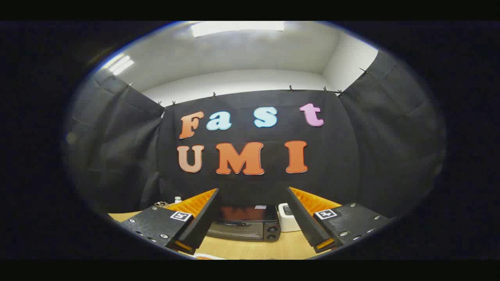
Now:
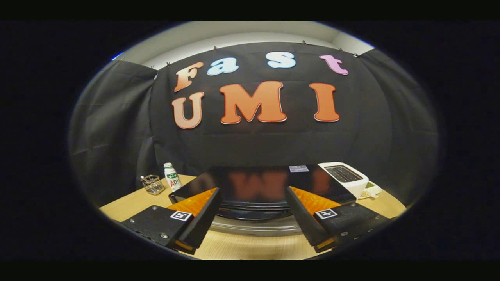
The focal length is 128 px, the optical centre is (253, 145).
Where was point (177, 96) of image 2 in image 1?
[182, 143]
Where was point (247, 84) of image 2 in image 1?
[236, 144]
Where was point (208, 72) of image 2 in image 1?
[207, 126]
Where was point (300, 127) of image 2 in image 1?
[275, 177]
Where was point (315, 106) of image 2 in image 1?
[287, 162]
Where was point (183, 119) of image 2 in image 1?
[186, 164]
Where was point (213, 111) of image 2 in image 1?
[210, 162]
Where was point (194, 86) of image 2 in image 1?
[196, 137]
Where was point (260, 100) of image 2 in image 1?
[245, 158]
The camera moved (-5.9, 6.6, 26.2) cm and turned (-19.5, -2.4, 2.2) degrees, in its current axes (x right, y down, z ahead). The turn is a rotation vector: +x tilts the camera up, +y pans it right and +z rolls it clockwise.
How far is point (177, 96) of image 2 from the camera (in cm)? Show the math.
In image 1: (182, 143)
Lens distortion: too large to triangulate
Estimated depth: about 79.5 cm
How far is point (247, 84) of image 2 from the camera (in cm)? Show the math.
In image 1: (236, 144)
Lens distortion: too large to triangulate
Estimated depth: about 68.2 cm
